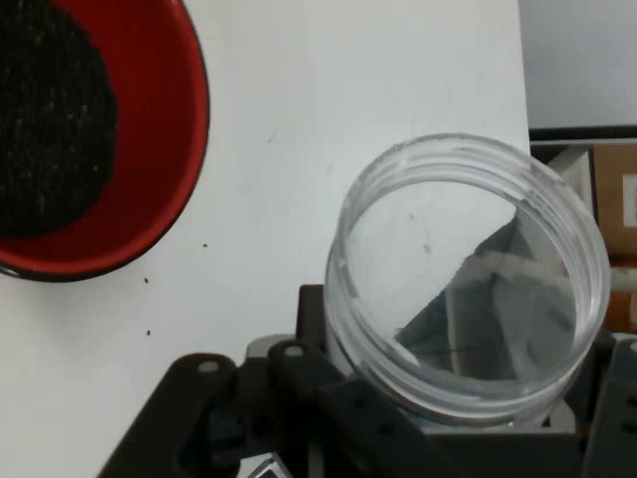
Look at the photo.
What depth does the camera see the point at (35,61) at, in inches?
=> It's 12.0 inches away.
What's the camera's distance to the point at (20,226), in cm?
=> Roughly 30.5 centimeters from the viewpoint.
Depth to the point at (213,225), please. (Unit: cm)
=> 44.4 centimeters.
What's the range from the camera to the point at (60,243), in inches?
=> Close to 12.5 inches.
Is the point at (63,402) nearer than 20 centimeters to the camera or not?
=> No.
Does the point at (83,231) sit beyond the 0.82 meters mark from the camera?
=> No.
